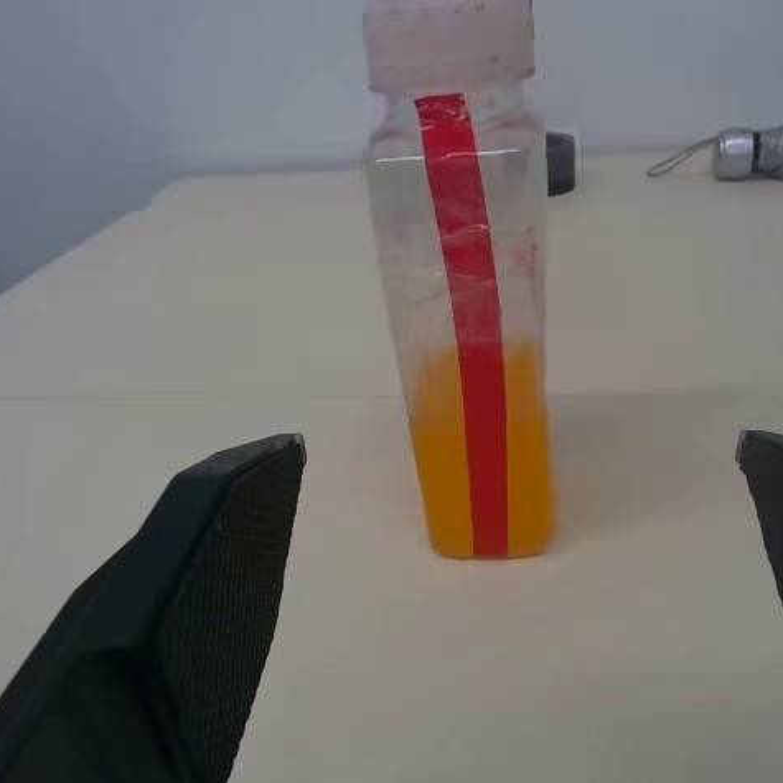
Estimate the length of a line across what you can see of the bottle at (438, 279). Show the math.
Actual size: about 4.1 cm
Opposite edges: (382, 281), (544, 277)
Apparent size = sqrt((544 - 382)^2 + (281 - 277)^2) = 162 px
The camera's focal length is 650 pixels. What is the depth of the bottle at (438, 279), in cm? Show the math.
Depth = focal length * actual size / apparent size = 650 * 4.1 / 162 = 16.5 cm
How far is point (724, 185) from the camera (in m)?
0.498
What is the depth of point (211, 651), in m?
0.066
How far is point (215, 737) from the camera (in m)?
0.067
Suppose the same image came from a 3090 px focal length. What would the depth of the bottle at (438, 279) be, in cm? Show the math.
Depth = focal length * actual size / apparent size = 3090 * 4.1 / 162 = 78.2 cm
